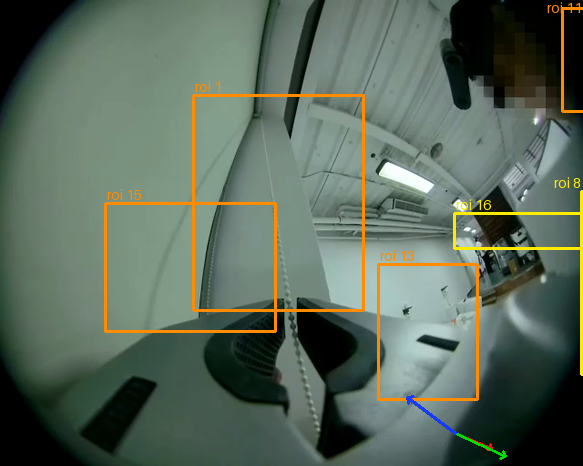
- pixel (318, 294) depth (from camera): 256 mm
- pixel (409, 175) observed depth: 1528 mm
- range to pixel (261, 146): 544 mm
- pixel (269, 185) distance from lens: 403 mm
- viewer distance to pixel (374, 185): 2177 mm
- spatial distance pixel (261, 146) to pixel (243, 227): 444 mm
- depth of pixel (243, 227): 310 mm
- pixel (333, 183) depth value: 2101 mm
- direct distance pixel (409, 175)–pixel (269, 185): 2190 mm
